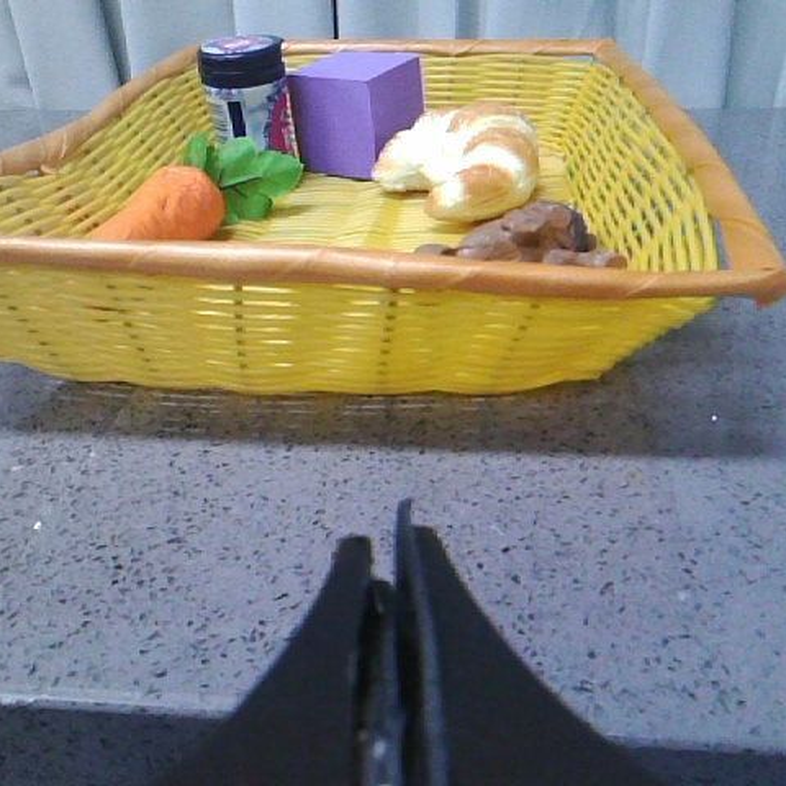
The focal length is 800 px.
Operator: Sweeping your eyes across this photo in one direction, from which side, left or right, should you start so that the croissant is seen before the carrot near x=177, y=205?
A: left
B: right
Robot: B
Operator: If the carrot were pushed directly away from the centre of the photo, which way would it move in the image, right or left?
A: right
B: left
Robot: B
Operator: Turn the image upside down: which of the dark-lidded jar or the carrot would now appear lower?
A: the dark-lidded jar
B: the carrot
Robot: A
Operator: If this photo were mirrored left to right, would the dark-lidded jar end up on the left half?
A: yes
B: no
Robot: B
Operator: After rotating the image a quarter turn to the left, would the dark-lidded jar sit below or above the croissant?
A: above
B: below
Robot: B
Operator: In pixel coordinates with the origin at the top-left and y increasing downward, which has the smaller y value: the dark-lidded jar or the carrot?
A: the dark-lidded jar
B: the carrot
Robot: A
